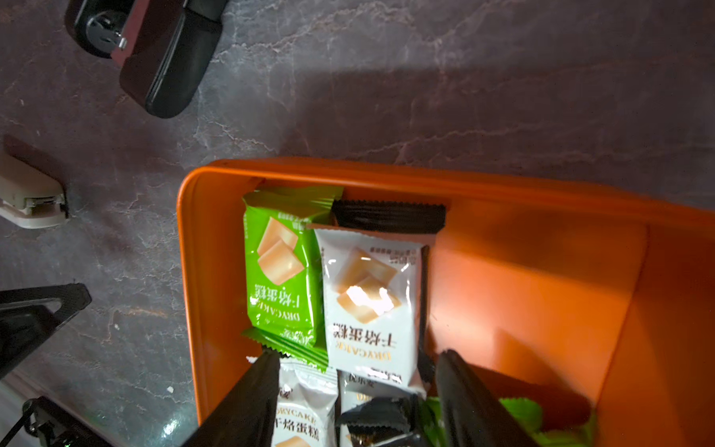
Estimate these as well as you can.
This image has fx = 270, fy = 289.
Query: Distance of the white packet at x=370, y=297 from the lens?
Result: 4.7 in
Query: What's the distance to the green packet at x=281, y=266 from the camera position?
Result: 5.3 in
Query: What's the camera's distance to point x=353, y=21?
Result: 5.1 in
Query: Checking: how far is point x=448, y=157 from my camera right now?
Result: 5.0 in
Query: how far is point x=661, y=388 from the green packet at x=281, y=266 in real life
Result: 5.8 in
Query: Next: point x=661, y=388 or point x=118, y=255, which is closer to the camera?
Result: point x=661, y=388
